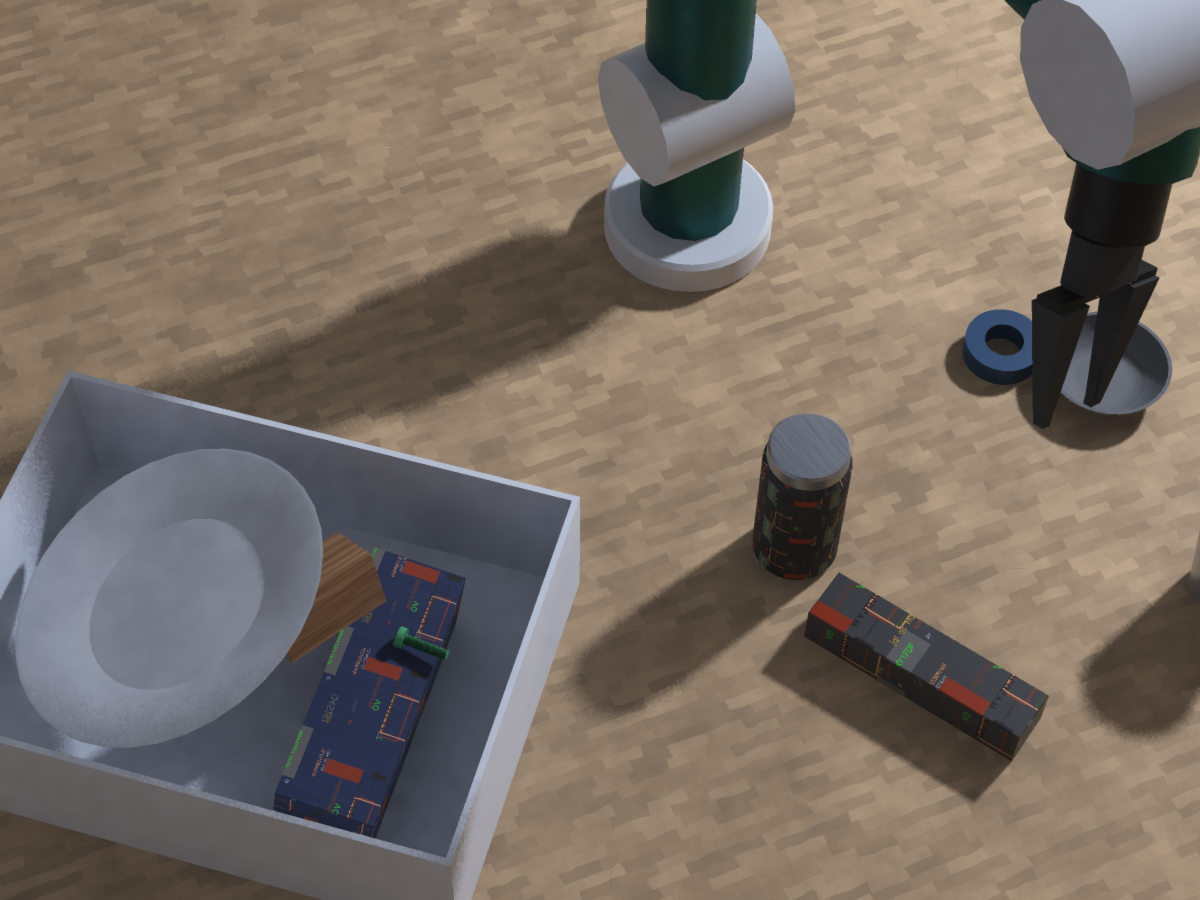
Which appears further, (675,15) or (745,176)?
(745,176)

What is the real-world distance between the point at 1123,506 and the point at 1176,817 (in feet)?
0.876

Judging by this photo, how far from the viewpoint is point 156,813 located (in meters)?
1.558

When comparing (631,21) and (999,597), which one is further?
(631,21)

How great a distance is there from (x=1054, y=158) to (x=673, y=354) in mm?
401

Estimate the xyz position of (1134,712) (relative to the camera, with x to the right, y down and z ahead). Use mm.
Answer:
(396, 195, 1691)

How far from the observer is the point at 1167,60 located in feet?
4.290

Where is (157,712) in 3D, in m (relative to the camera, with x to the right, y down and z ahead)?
(-0.303, 0.180, 1.563)

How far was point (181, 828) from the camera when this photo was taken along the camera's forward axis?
1.567 m

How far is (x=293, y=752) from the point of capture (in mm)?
1570

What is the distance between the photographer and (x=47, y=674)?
1.612m

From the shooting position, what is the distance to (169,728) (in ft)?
5.071

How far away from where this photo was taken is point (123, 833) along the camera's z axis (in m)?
1.606

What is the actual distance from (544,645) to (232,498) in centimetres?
25.0

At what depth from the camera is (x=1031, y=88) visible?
139.4cm

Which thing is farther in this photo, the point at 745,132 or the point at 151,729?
the point at 745,132

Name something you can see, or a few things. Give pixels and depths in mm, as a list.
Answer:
- bolt (418, 644): 1615 mm
- box (370, 701): 1599 mm

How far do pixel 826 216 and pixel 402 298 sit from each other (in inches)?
14.61
